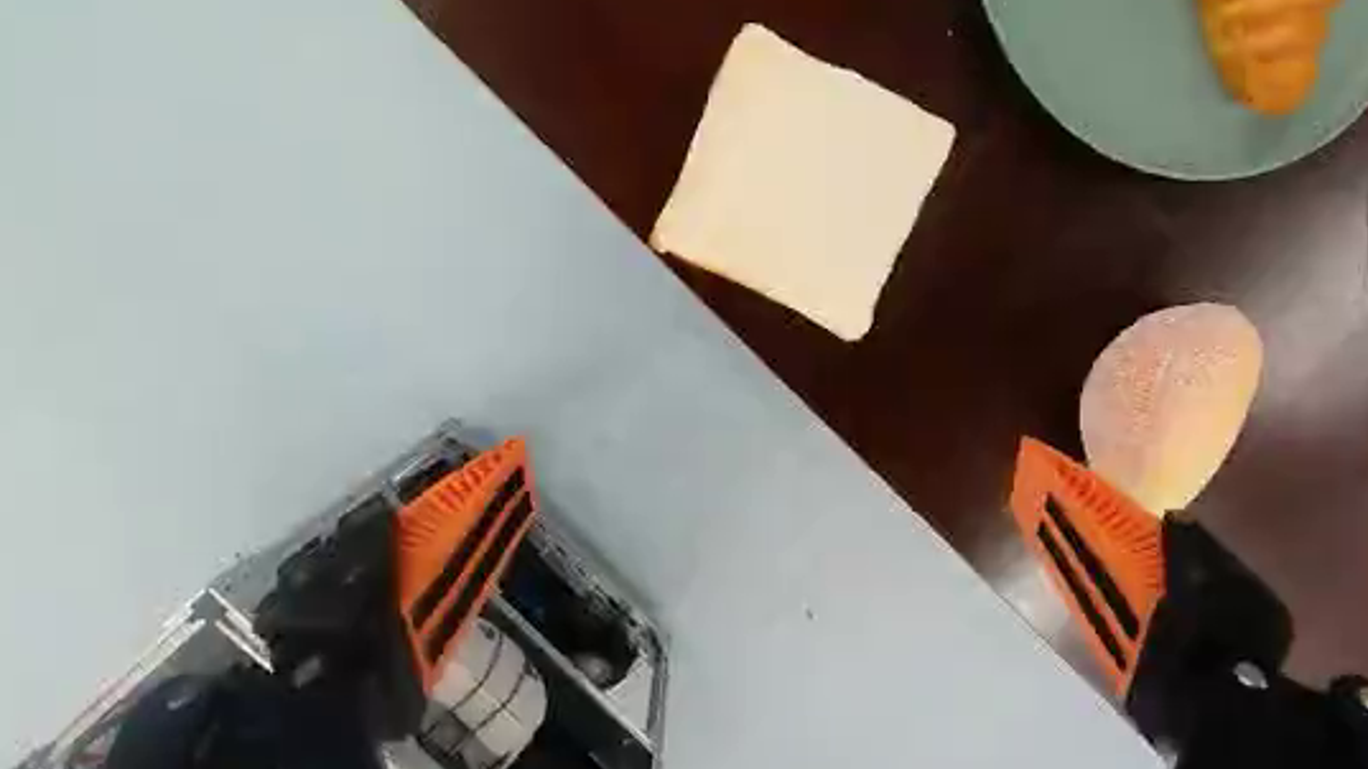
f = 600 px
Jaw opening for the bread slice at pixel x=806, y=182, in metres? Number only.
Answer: 0.109
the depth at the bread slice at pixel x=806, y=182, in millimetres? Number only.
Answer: 281
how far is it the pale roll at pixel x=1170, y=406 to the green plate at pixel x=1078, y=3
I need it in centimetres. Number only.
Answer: 19.9
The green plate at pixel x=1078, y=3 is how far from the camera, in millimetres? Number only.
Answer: 295
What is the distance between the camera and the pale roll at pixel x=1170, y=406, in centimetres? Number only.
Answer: 27.8
